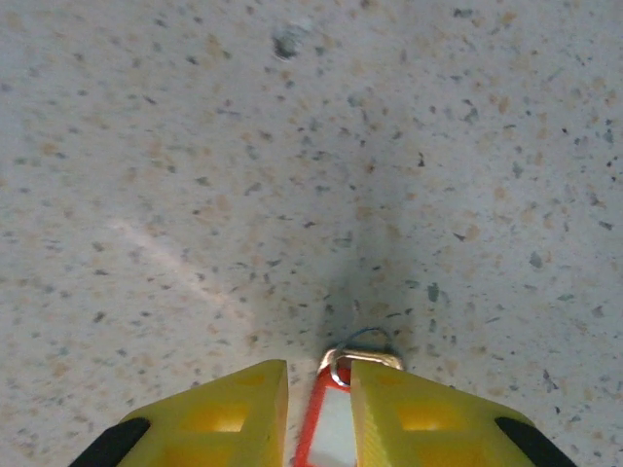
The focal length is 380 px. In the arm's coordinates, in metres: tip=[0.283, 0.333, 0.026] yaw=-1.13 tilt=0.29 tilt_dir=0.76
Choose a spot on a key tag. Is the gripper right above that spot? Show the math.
Key tag: pixel (327, 435)
Going straight down, the gripper lands at: (323, 350)
Gap right in the picture: about 0.001 m
Gap up in the picture: about -0.028 m
Picture right, in the arm's axes = (cos(yaw), sin(yaw)) = (cos(-1.13), sin(-1.13)) = (0.427, -0.904)
Picture up, in the arm's axes = (-sin(yaw), cos(yaw)) = (0.904, 0.427)
Move = gap right * picture right + gap up * picture up = 0.001 * (0.427, -0.904) + (-0.028) * (0.904, 0.427) = (-0.025, -0.013) m
Goal = tip + move = (0.283, 0.333) + (-0.025, -0.013) = (0.258, 0.320) m
Length of the move = sqrt((-0.025)^2 + (-0.013)^2) = 0.028 m
Lined up (within 0.02 m)? 0.028 >= 0.02, so no
